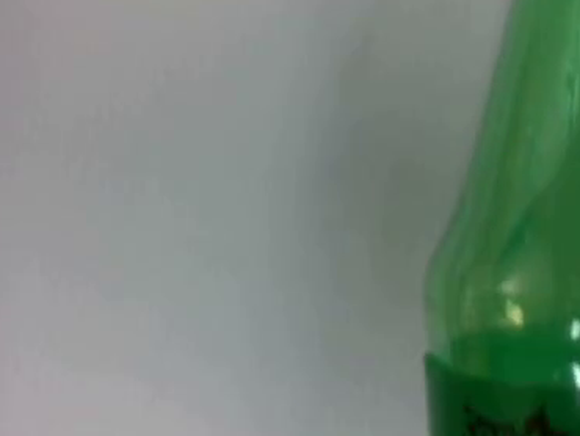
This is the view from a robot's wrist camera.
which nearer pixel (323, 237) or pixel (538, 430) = pixel (538, 430)
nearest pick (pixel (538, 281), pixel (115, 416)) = pixel (538, 281)
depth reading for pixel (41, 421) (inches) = 8.0
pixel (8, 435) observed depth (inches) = 8.2
